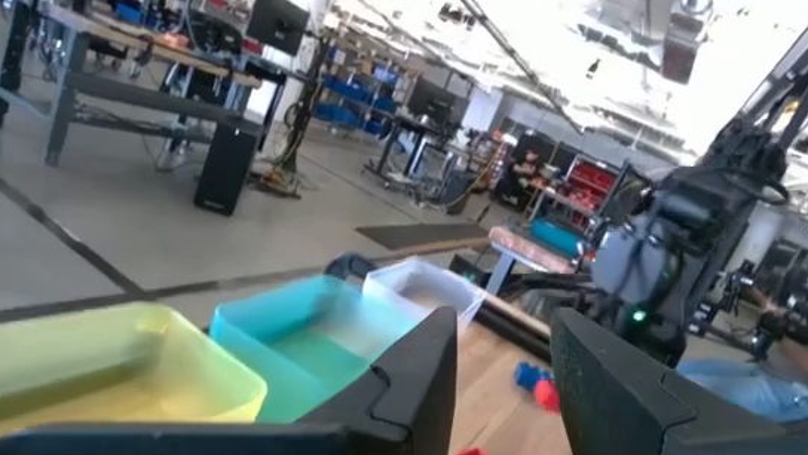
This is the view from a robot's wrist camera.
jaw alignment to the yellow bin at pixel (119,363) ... 26.2 centimeters left and 14.0 centimeters down
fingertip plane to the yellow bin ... 19.7 centimeters
